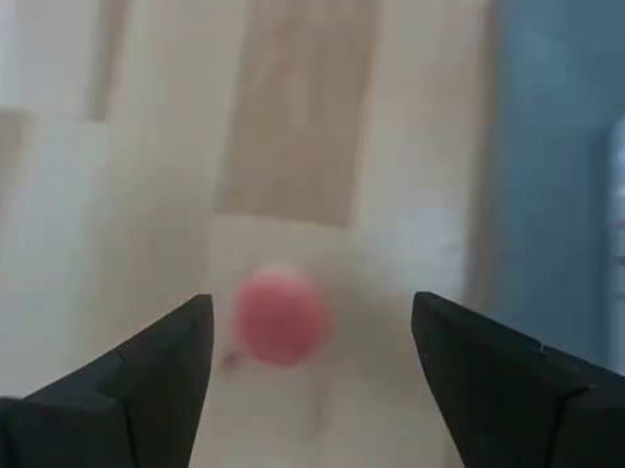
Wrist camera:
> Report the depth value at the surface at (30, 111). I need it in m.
around 0.144 m
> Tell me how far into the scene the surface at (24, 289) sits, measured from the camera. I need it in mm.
around 138 mm
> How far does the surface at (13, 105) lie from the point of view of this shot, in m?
around 0.144 m
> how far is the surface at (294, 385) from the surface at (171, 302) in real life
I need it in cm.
around 5.0 cm
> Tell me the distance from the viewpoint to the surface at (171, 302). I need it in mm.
around 140 mm
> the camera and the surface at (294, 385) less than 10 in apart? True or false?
true
